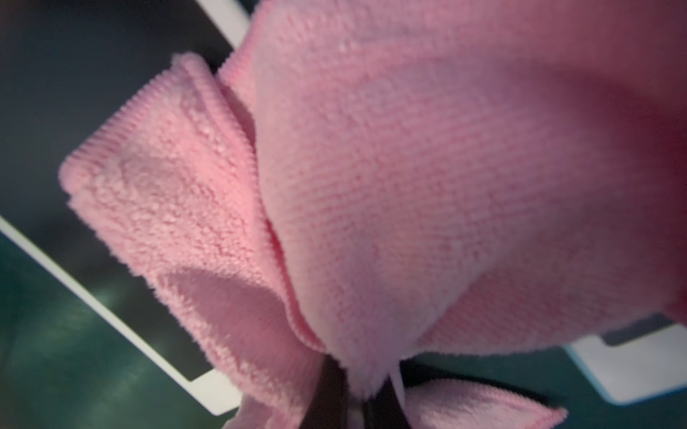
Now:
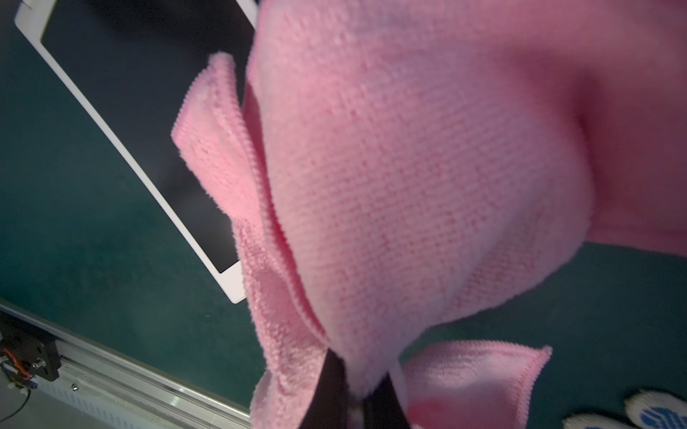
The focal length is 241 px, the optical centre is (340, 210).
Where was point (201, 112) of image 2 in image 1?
moved
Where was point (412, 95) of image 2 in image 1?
moved
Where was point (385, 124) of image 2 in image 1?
moved
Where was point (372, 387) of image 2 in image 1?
moved
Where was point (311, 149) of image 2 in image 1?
moved
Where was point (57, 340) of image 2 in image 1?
out of view
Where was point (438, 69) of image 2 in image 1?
moved
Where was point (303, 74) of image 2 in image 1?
moved
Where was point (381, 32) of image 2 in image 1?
moved
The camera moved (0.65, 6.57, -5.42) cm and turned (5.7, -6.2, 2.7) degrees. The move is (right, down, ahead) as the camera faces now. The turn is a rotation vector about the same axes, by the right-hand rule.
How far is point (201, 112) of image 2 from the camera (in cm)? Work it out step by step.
Same point in image 1: it moved, so can't triangulate
Estimated depth ~ 7.6 cm
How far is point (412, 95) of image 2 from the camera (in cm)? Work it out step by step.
Same point in image 1: it moved, so can't triangulate
Estimated depth ~ 5.7 cm
